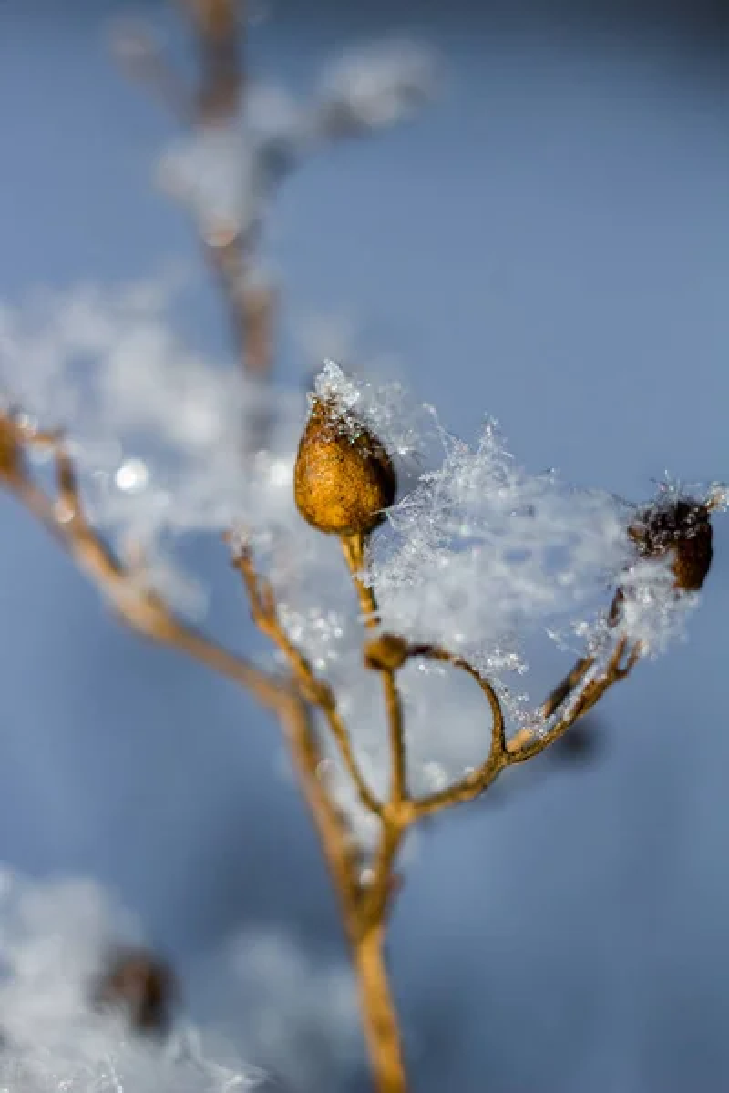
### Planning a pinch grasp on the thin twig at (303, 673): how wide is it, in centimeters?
Something like 0.1cm.

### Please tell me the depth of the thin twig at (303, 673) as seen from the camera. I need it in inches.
Close to 3.7in.

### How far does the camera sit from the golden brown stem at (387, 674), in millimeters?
Close to 90mm.

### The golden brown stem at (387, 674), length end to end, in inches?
Best guess, 0.5in.

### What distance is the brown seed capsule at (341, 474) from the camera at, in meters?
Approximately 0.087m.

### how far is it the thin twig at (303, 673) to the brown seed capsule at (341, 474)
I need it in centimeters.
~1.2cm

